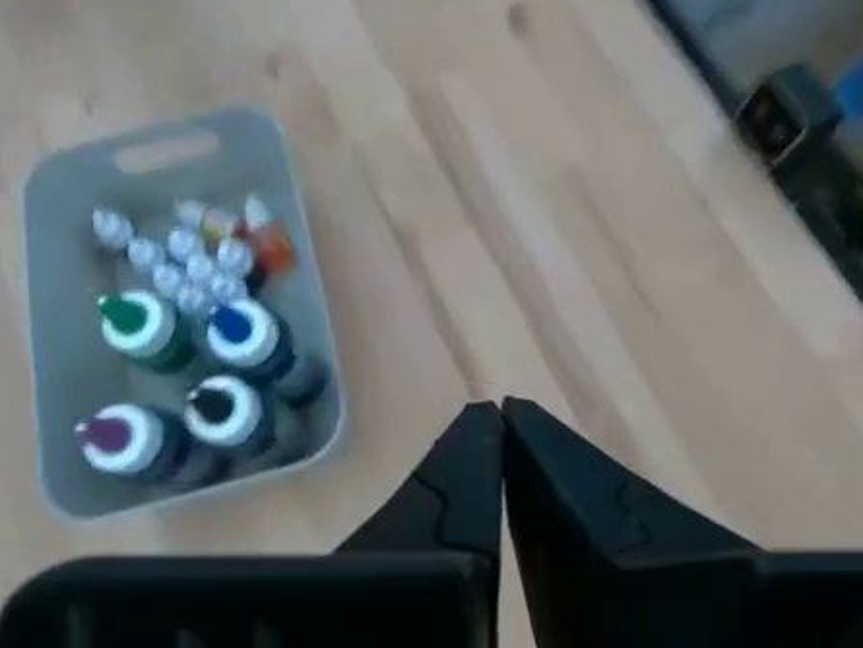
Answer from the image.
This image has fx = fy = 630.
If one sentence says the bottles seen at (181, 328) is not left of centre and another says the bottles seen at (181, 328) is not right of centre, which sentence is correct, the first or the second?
the second

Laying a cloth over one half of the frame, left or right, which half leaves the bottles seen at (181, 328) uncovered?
right

